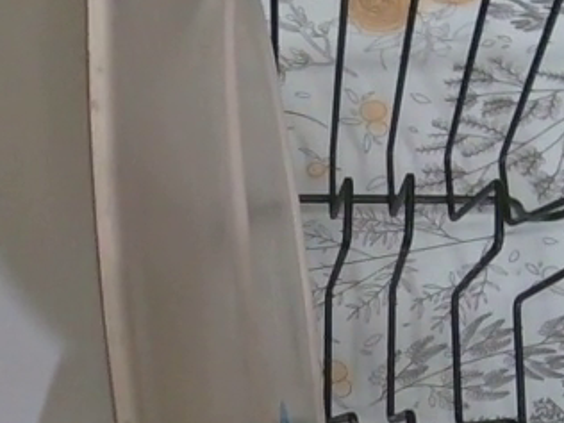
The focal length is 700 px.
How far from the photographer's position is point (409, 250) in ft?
1.078

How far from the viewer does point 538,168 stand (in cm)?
34.7

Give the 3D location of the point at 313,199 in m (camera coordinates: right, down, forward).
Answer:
(0.014, -0.006, 0.336)

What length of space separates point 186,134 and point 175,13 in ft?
0.057

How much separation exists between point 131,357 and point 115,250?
0.41 inches

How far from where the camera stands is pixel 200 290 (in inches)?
3.71

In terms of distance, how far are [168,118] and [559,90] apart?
31.5 centimetres

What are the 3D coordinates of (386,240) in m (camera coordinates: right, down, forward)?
(0.048, 0.014, 0.331)

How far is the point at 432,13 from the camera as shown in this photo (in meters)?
0.380

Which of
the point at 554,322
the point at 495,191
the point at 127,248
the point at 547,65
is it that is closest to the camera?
the point at 127,248

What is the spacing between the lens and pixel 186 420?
7.8 centimetres

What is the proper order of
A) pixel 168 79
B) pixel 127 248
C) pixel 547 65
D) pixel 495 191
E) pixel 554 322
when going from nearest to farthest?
pixel 127 248, pixel 168 79, pixel 554 322, pixel 495 191, pixel 547 65

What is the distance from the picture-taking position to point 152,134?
0.267 ft

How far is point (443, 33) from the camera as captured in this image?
0.376 m

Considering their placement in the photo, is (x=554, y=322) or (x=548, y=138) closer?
(x=554, y=322)

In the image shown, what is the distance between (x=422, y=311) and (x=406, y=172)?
0.069 metres

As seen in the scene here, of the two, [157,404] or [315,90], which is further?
[315,90]

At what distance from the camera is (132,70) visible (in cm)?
7.7

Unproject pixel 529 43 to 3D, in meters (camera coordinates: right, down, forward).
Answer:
(0.124, -0.084, 0.374)

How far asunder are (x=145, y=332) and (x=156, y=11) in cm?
4.3

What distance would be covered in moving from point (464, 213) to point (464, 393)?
0.273ft

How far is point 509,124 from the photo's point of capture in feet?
1.168
